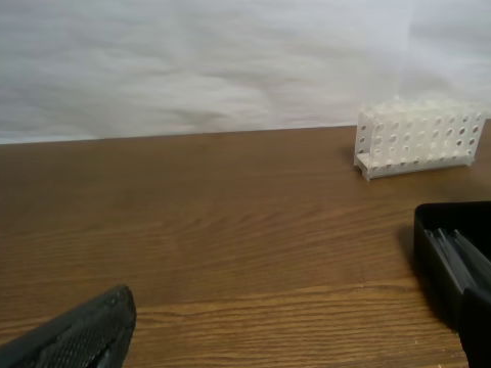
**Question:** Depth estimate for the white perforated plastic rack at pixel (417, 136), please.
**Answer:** 18.2 inches

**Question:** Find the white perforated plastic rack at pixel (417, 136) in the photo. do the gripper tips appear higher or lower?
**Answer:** Lower

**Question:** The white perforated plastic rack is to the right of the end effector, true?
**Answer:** Yes

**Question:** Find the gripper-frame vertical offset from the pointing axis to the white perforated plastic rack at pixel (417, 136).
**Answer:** Down by 2.8 inches

